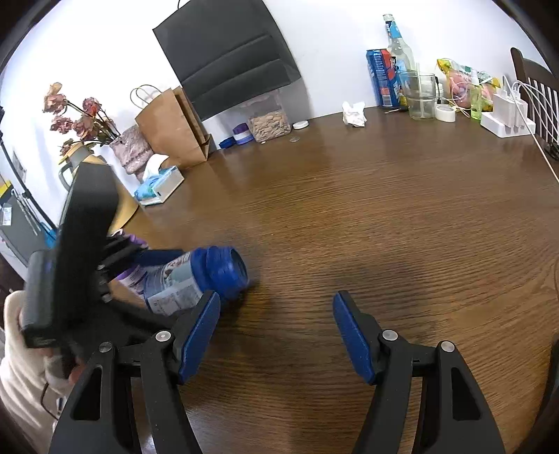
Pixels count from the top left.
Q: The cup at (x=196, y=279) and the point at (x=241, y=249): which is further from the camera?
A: point at (x=241, y=249)
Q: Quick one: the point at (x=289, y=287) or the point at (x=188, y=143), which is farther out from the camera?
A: point at (x=188, y=143)
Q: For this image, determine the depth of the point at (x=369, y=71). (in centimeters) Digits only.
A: 40.1
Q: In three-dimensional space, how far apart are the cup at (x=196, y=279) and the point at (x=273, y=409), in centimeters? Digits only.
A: 12.3
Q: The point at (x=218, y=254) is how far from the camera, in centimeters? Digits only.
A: 18.5
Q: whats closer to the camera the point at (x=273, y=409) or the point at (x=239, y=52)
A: point at (x=273, y=409)
